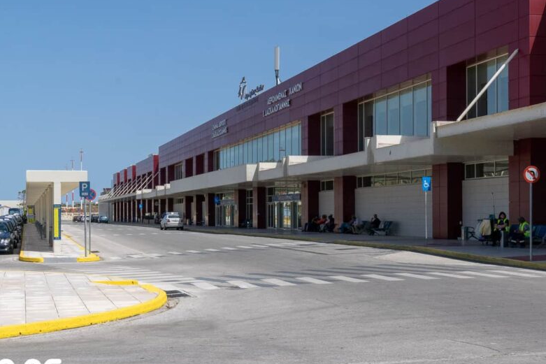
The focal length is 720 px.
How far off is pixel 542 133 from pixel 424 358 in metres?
21.5

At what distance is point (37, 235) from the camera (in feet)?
189

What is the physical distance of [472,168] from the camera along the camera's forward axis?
34.1m

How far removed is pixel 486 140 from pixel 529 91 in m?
2.70

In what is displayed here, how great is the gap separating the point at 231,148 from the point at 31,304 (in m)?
61.0

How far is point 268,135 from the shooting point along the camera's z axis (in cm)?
6264

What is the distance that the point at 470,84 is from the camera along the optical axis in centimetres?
3395

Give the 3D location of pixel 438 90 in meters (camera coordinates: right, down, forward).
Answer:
(8.04, -4.44, 34.87)

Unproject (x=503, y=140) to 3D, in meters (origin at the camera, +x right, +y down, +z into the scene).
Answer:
(9.50, -1.73, 29.65)

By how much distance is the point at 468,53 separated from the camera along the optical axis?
32.6m

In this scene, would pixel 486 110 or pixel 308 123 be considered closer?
pixel 486 110

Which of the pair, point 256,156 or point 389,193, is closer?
point 389,193

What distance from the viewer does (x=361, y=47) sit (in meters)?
43.3

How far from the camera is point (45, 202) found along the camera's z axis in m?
55.9

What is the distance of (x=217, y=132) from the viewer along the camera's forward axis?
7725 cm

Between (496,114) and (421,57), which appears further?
(421,57)

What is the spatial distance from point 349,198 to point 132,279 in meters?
28.7

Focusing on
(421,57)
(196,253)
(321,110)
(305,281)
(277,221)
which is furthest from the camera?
(277,221)

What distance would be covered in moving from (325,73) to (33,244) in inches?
849

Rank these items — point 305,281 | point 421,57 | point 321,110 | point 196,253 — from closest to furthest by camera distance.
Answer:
1. point 305,281
2. point 196,253
3. point 421,57
4. point 321,110

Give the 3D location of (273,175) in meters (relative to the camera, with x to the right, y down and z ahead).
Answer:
(0.05, -0.44, 50.54)

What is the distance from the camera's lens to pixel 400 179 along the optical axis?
40364 millimetres

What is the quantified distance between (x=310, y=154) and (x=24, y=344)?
42.3m
